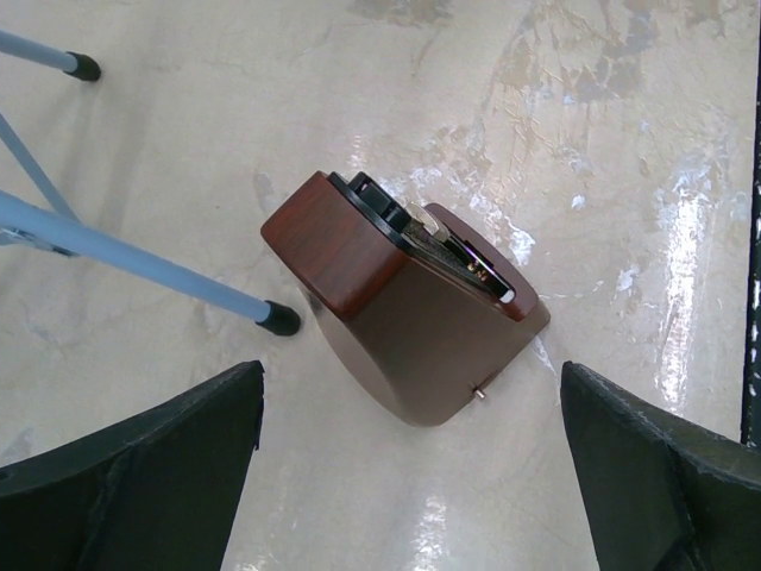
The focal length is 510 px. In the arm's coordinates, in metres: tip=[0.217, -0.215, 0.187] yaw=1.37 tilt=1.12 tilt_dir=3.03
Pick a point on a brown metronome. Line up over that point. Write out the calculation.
Brown metronome: pixel (431, 312)
Where the gripper would land: (463, 402)
Gap right in the picture ≈ 0.004 m
Gap up in the picture ≈ 0.021 m
Picture right, in the arm's axes = (cos(yaw), sin(yaw)) = (cos(1.37), sin(1.37)) = (0.199, 0.980)
Picture up, in the arm's axes = (-sin(yaw), cos(yaw)) = (-0.980, 0.199)
Move = gap right · picture right + gap up · picture up = 0.004 · (0.199, 0.980) + 0.021 · (-0.980, 0.199) = (-0.020, 0.008) m
New position = tip + move = (0.217, -0.215) + (-0.020, 0.008) = (0.197, -0.207) m
Length of the move = √((-0.020)² + 0.008²) = 0.022 m
Lined up before moving (within 0.02 m)? 0.022 ≥ 0.02, so no
